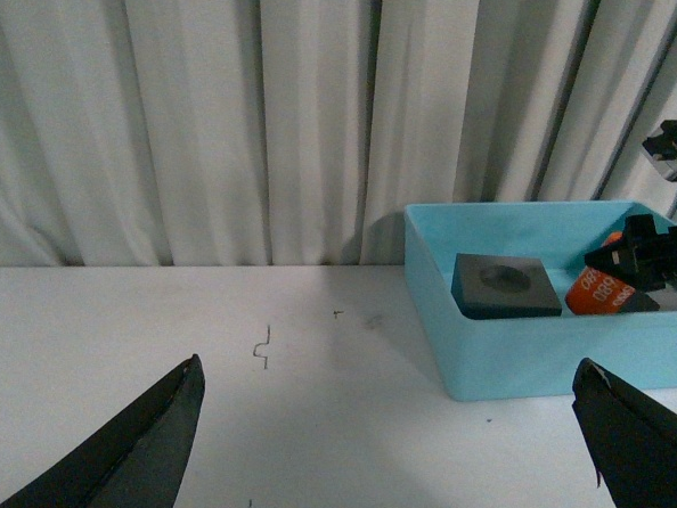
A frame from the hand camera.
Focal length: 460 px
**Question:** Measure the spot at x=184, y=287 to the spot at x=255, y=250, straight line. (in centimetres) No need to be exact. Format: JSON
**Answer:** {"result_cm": 10}

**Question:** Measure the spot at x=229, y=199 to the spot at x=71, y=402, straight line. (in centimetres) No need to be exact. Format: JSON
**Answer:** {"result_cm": 27}

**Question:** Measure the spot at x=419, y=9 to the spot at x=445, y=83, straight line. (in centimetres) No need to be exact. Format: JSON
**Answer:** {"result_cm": 8}

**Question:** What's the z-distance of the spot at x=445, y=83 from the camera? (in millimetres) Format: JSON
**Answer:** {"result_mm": 488}

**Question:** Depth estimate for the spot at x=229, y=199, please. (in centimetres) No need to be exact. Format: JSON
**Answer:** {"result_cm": 56}

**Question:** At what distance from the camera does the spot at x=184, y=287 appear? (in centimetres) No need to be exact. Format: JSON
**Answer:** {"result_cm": 57}

